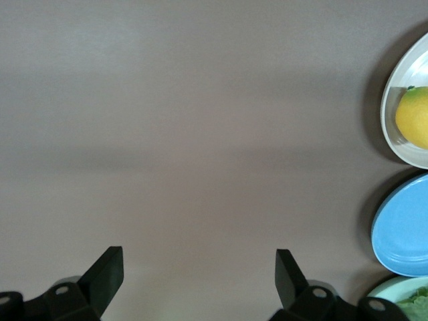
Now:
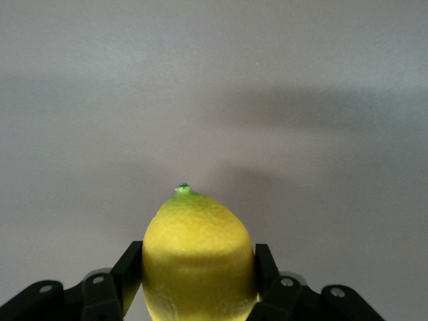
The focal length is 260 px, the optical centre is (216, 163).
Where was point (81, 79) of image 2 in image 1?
[0, 47]
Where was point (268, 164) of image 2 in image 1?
[138, 101]
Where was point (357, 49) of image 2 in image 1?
[180, 19]
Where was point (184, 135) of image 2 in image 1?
[79, 84]
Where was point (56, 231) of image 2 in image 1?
[2, 160]
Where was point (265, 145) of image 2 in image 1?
[134, 88]
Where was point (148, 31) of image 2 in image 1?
[40, 12]
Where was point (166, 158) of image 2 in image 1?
[70, 101]
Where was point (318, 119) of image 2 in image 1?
[165, 68]
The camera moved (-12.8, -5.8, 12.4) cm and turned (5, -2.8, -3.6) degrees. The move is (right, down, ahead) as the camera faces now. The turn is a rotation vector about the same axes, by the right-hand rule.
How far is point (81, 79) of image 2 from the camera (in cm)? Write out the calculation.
In image 1: (0, 47)
Lens distortion: small
Without the rotation = (0, 47) rotated by (-5, 2.8, 3.6) degrees = (34, 65)
Parallax in x = 34 - 81 = -47 px
Pixels from centre = 34 - 216 = -182 px
Depth = (focal length * move right - pixels from centre * move ahead) / parallax = (260 * (-12.8) - (-182) * 12.4) / (-47) = (-3328 - (-2256.8)) / (-47) = -1071.2 / (-47) = 22.8 cm
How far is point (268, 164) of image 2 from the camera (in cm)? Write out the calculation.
In image 1: (138, 101)
Lens distortion: small
Without the rotation = (138, 101) rotated by (-5, 2.8, 3.6) degrees = (156, 121)
Parallax in x = 156 - 268 = -112 px
Pixels from centre = 156 - 216 = -60 px
Depth = (focal length * move right - pixels from centre * move ahead) / parallax = (260 * (-12.8) - (-60) * 12.4) / (-112) = (-3328 - (-744)) / (-112) = -2584 / (-112) = 23.1 cm
